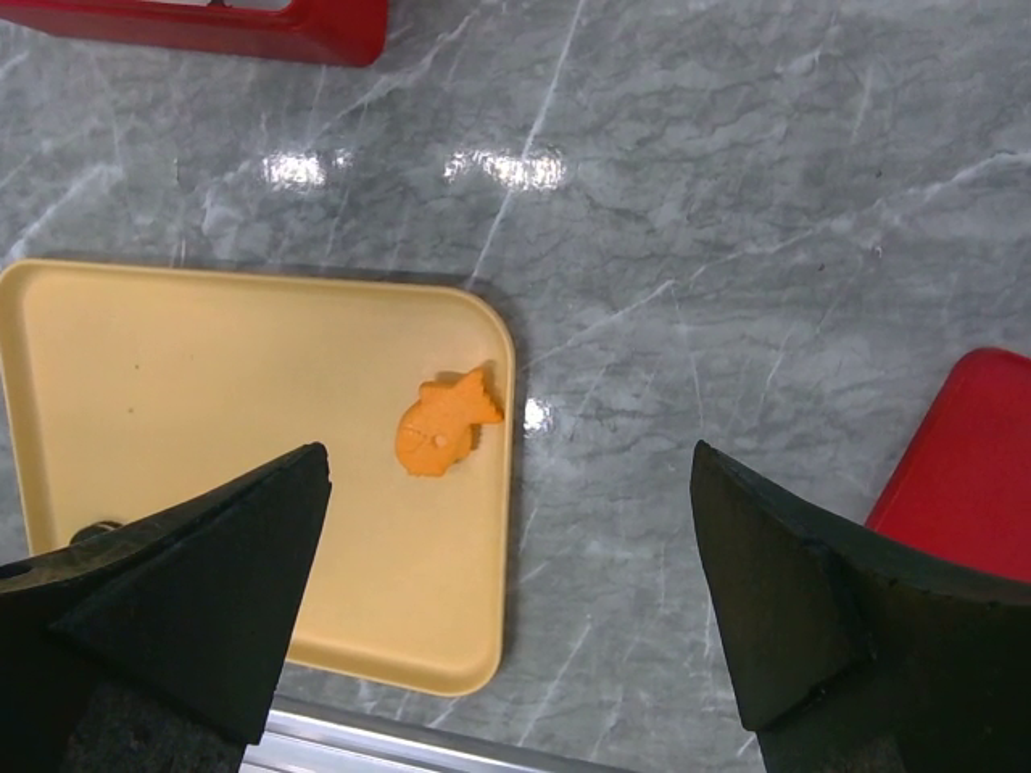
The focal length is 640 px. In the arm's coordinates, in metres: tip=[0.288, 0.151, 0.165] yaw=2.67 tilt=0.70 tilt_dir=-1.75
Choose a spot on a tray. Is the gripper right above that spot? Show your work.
Tray: at (155, 382)
Going straight down, the gripper lands at: (600, 356)
Error right in the image ≈ -0.251 m
Error up in the image ≈ -0.023 m
Image right, in the arm's axes = (cos(yaw), sin(yaw)) = (cos(2.67), sin(2.67)) = (-0.891, 0.454)
Image up, in the arm's axes = (-sin(yaw), cos(yaw)) = (-0.454, -0.891)
Move = error right × image right + error up × image up = -0.251 × (-0.891, 0.454) + (-0.023) × (-0.454, -0.891) = (0.234, -0.093) m
Target = tip + move = (0.288, 0.151) + (0.234, -0.093) = (0.522, 0.058) m
Distance to move = √(0.234² + (-0.093)²) = 0.252 m
Lined up (within 0.02 m)? 0.252 ≥ 0.02, so no
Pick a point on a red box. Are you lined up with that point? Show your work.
Red box: at (313, 31)
Going straight down, the gripper lands at: (600, 356)
Error right in the image ≈ -0.106 m
Error up in the image ≈ 0.132 m
Image right, in the arm's axes = (cos(yaw), sin(yaw)) = (cos(2.67), sin(2.67)) = (-0.891, 0.454)
Image up, in the arm's axes = (-sin(yaw), cos(yaw)) = (-0.454, -0.891)
Move = error right × image right + error up × image up = -0.106 × (-0.891, 0.454) + 0.132 × (-0.454, -0.891) = (0.035, -0.166) m
Target = tip + move = (0.288, 0.151) + (0.035, -0.166) = (0.323, -0.015) m
Distance to move = √(0.035² + (-0.166)²) = 0.170 m
Lined up (within 0.02 m)? 0.170 ≥ 0.02, so no
